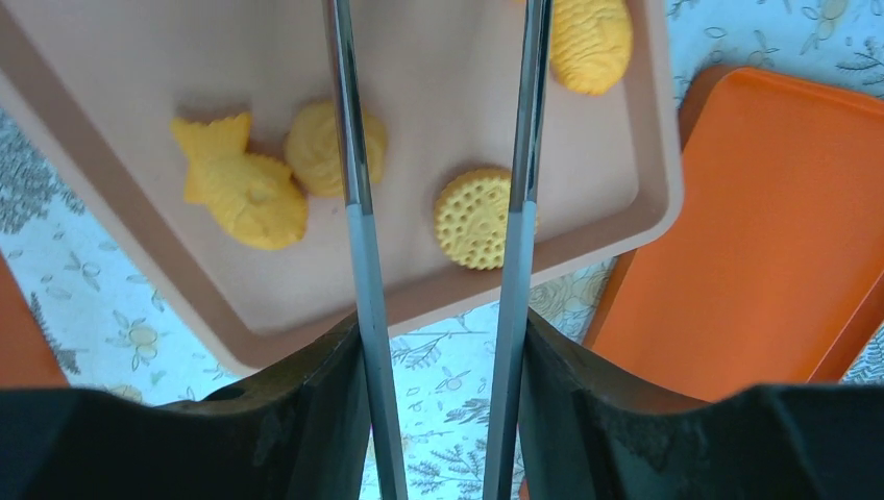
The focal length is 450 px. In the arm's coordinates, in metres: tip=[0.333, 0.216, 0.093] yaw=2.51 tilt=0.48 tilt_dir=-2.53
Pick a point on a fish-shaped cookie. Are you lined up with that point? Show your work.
Fish-shaped cookie: at (238, 182)
Where the gripper would land: (420, 233)
Error right in the picture ≈ -0.072 m
Error up in the picture ≈ 0.033 m
Picture right, in the arm's axes = (cos(yaw), sin(yaw)) = (cos(2.51), sin(2.51)) = (-0.807, 0.590)
Picture up, in the arm's axes = (-sin(yaw), cos(yaw)) = (-0.590, -0.807)
Move = error right × picture right + error up × picture up = -0.072 × (-0.807, 0.590) + 0.033 × (-0.590, -0.807) = (0.039, -0.069) m
Target = tip + move = (0.333, 0.216) + (0.039, -0.069) = (0.372, 0.147) m
Length of the move = √(0.039² + (-0.069)²) = 0.079 m
Lined up (within 0.02 m)? 0.079 ≥ 0.02, so no
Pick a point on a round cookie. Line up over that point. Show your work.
Round cookie: at (473, 198)
Where the gripper would land: (420, 233)
Error right in the picture ≈ 0.022 m
Error up in the picture ≈ 0.020 m
Picture right, in the arm's axes = (cos(yaw), sin(yaw)) = (cos(2.51), sin(2.51)) = (-0.807, 0.590)
Picture up, in the arm's axes = (-sin(yaw), cos(yaw)) = (-0.590, -0.807)
Move = error right × picture right + error up × picture up = 0.022 × (-0.807, 0.590) + 0.020 × (-0.590, -0.807) = (-0.030, -0.003) m
Target = tip + move = (0.333, 0.216) + (-0.030, -0.003) = (0.303, 0.213) m
Length of the move = √((-0.030)² + (-0.003)²) = 0.030 m
Lined up before the move (within 0.02 m)? 0.030 ≥ 0.02, so no
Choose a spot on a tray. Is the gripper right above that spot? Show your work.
Tray: at (115, 65)
Where the gripper would land: (420, 233)
Error right in the picture ≈ -0.111 m
Error up in the picture ≈ 0.075 m
Picture right, in the arm's axes = (cos(yaw), sin(yaw)) = (cos(2.51), sin(2.51)) = (-0.807, 0.590)
Picture up, in the arm's axes = (-sin(yaw), cos(yaw)) = (-0.590, -0.807)
Move = error right × picture right + error up × picture up = -0.111 × (-0.807, 0.590) + 0.075 × (-0.590, -0.807) = (0.045, -0.126) m
Target = tip + move = (0.333, 0.216) + (0.045, -0.126) = (0.378, 0.090) m
Length of the move = √(0.045² + (-0.126)²) = 0.134 m
Lined up (within 0.02 m)? 0.134 ≥ 0.02, so no
